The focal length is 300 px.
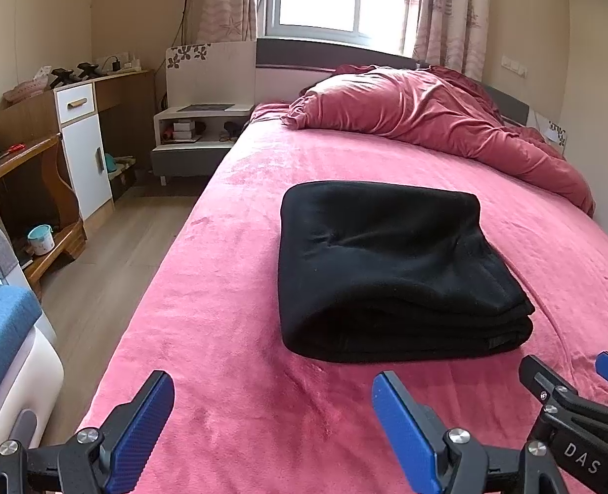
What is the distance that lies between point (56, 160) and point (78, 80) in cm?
75.6

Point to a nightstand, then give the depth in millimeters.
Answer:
(195, 136), 1621 millimeters

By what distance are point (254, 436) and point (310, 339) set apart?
9.6cm

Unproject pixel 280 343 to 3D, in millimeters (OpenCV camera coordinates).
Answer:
(-23, 95, 288)

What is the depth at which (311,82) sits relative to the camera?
1.618 metres

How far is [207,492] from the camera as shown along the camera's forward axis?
0.503 feet

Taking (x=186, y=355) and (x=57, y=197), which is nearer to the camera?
(x=186, y=355)

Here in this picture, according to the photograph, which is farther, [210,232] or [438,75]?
[438,75]

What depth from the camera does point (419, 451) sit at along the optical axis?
0.219 feet

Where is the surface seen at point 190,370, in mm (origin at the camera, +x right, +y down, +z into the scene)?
(-102, 111, 245)

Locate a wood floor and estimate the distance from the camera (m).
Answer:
[120, 240], 1.214 m

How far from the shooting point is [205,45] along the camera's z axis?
1.467 m

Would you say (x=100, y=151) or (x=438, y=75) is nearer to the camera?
(x=100, y=151)

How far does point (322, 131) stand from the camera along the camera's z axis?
1.042 m

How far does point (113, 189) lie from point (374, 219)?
167.6 centimetres

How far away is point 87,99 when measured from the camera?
103.5 centimetres

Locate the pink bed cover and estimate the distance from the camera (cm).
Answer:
[258, 437], 20.0 cm

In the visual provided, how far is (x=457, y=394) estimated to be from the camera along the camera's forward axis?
25.2 centimetres

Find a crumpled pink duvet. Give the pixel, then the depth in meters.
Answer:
(437,117), 1.054 meters

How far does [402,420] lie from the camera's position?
0.083 metres

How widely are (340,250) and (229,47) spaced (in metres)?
1.755
